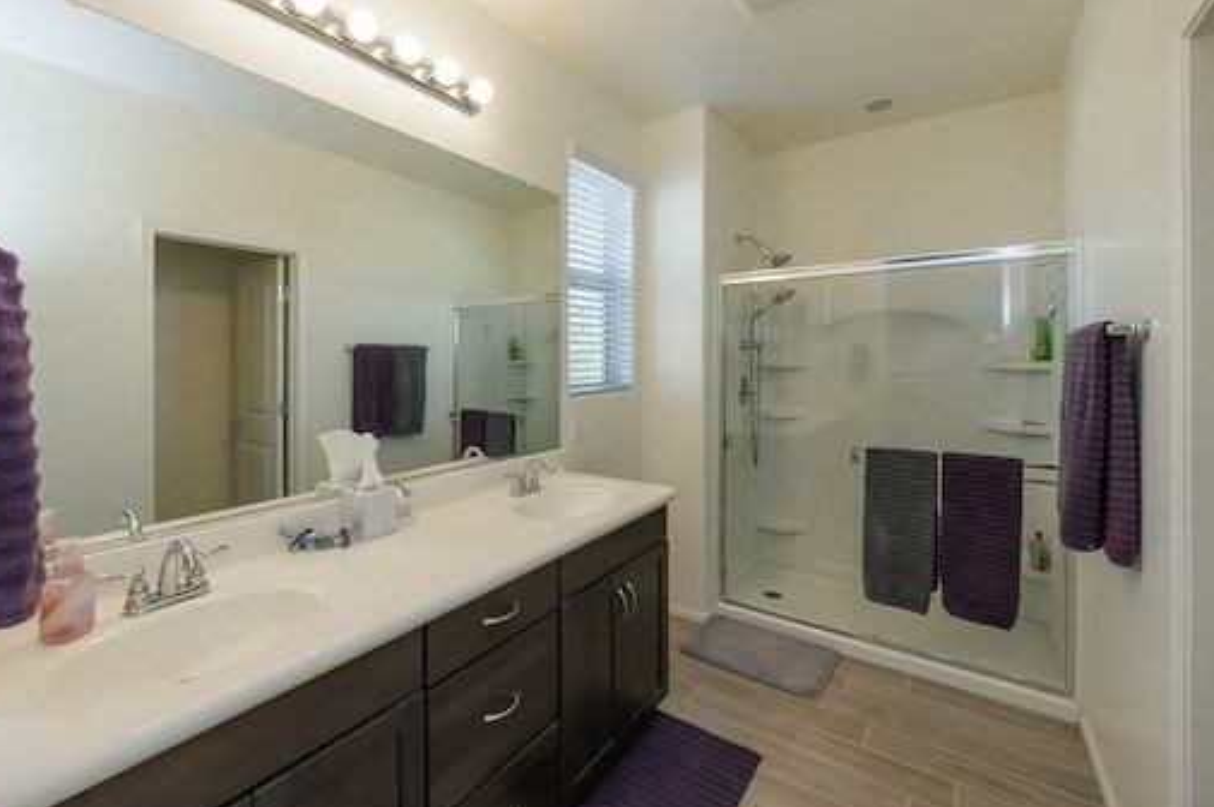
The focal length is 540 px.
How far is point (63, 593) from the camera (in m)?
0.93
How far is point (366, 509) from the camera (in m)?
1.45
